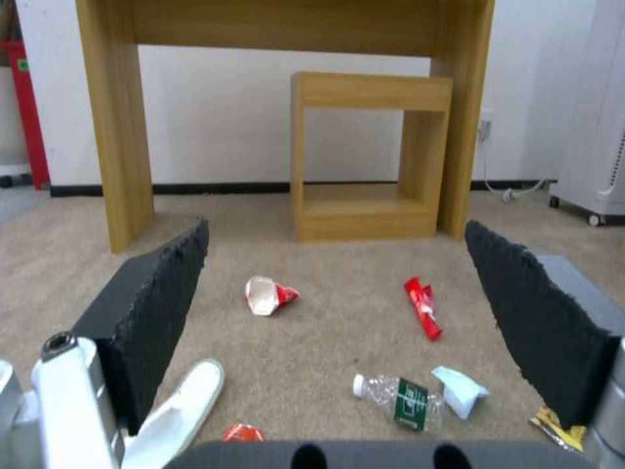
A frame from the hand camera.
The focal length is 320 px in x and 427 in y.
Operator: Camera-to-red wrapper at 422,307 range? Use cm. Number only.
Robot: 85.4
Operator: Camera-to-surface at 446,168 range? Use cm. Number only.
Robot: 134.0
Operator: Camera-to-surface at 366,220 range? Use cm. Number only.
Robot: 126.5
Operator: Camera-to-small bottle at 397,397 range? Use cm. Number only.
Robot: 57.0
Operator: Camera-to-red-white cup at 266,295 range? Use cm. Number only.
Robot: 85.7
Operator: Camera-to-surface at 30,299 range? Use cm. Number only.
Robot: 87.7
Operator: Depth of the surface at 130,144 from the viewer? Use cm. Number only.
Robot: 124.2
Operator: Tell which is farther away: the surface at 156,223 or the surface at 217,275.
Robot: surface at 156,223
